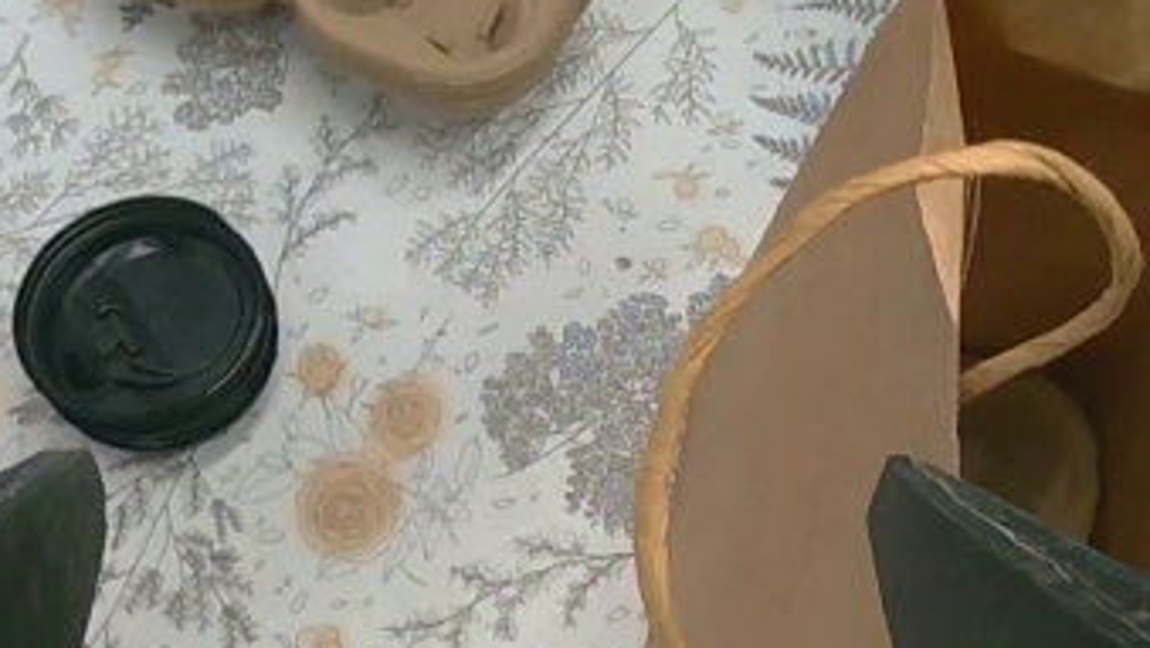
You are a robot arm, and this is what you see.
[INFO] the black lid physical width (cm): 10
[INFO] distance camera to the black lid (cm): 49
